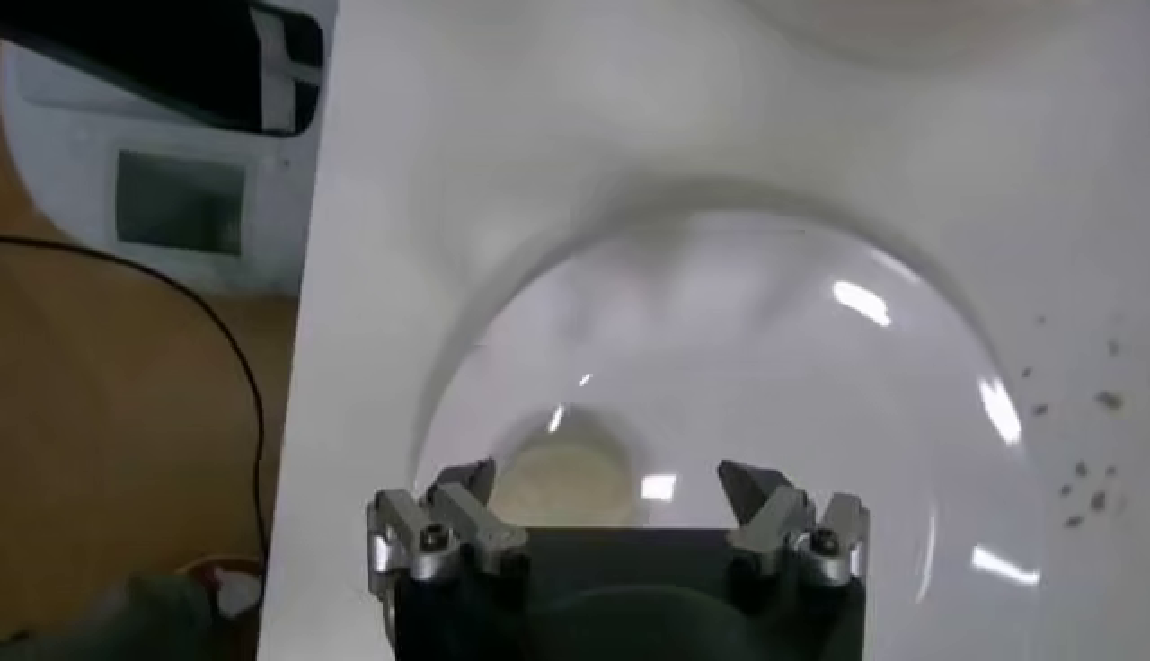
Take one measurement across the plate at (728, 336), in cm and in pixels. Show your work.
Real size ≈ 30.8 cm
Edges: (503, 308), (1041, 515)
Size in the image = √((1041 − 503)² + (515 − 308)²) = 576 px
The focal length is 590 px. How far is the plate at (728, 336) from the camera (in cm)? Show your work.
Distance = focal length × real size ÷ size in the image = 590 × 30.8 ÷ 576 = 31.5 cm
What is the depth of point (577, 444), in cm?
30.0
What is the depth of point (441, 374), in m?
0.304
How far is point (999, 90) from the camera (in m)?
0.324
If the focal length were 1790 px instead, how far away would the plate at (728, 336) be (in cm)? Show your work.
Distance = focal length × real size ÷ size in the image = 1790 × 30.8 ÷ 576 = 95.7 cm
